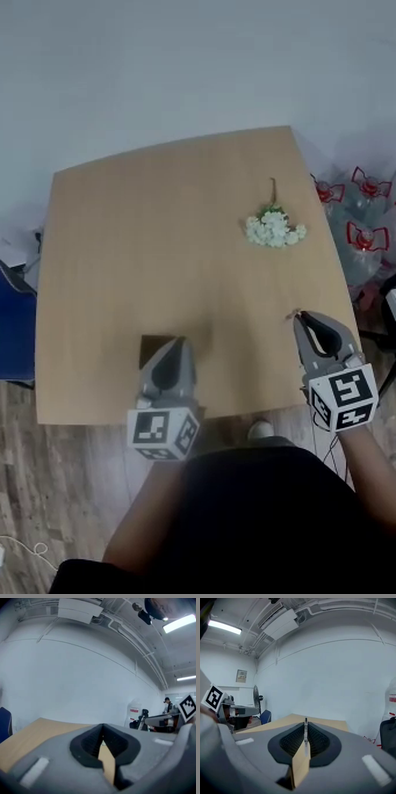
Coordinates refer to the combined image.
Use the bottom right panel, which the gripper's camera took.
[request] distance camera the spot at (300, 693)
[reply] 107 centimetres
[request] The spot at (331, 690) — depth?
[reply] 76 centimetres
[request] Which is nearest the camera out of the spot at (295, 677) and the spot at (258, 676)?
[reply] The spot at (295, 677)
